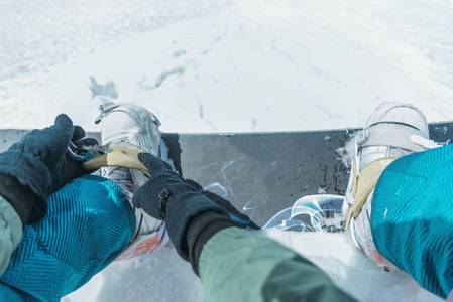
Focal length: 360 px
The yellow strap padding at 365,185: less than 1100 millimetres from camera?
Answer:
yes
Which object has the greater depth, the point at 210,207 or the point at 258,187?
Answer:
the point at 258,187
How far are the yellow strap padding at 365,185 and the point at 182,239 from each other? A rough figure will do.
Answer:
340 millimetres
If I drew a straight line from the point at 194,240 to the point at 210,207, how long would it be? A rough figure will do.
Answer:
40 millimetres
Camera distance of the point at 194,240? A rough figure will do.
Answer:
387 millimetres
